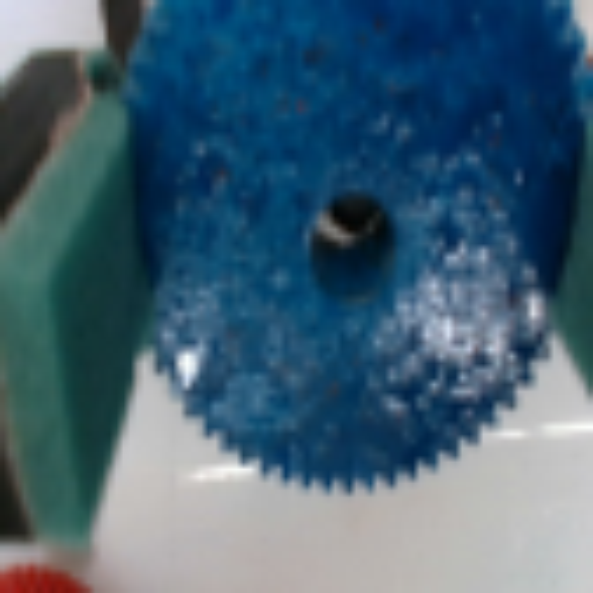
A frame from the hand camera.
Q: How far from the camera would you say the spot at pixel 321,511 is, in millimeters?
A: roughly 378 millimeters
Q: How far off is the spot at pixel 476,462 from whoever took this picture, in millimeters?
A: roughly 373 millimeters
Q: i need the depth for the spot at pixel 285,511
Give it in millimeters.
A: roughly 379 millimeters
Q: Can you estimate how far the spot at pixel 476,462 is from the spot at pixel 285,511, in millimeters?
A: roughly 146 millimeters
